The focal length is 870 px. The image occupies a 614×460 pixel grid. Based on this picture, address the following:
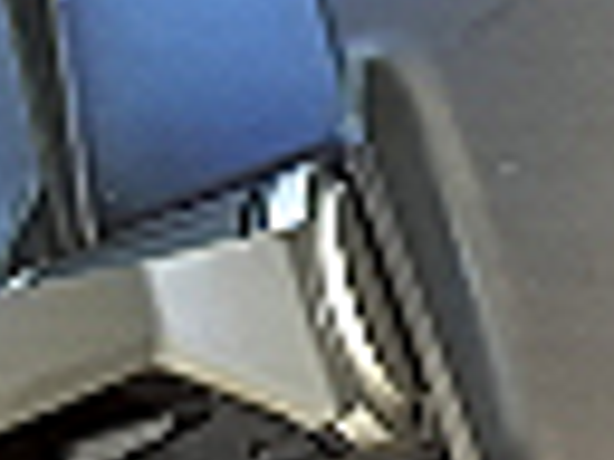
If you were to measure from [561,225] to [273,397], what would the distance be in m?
0.143

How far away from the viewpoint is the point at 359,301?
341 mm

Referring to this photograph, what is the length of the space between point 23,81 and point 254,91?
0.471 feet

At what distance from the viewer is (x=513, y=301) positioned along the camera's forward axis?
36.6 centimetres

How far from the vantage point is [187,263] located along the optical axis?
29.0cm

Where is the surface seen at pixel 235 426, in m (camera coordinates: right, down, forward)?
(-0.026, 0.074, 0.338)

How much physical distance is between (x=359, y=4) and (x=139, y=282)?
0.661ft

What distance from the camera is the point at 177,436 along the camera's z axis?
32.4 centimetres

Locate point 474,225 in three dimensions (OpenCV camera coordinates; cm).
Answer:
(7.2, -0.2, 37.1)

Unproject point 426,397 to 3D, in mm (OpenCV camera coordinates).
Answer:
(50, 68, 362)

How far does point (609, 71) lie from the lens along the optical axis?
35.7cm

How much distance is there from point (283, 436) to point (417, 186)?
11.7cm

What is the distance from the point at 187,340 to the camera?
0.286 meters

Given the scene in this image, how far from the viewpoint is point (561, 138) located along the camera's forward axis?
1.188 feet

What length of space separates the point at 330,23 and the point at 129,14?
0.148 metres

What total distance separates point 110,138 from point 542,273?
0.847 ft

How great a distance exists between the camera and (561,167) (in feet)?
1.189

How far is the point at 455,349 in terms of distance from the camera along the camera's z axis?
363 mm
